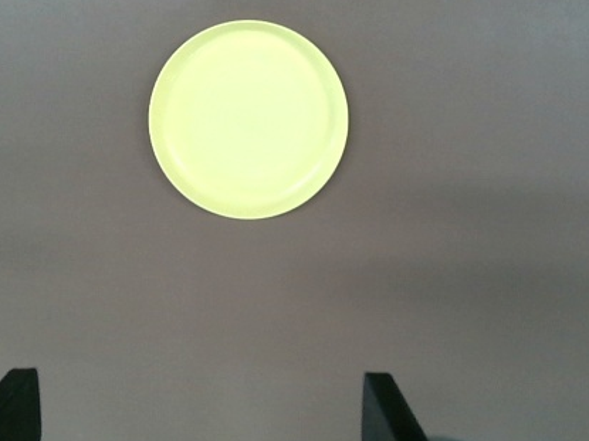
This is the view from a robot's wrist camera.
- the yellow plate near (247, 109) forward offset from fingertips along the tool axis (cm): 37.2
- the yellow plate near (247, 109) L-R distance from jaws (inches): 0.7 right
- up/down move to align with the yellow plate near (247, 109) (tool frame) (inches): 3.6 up
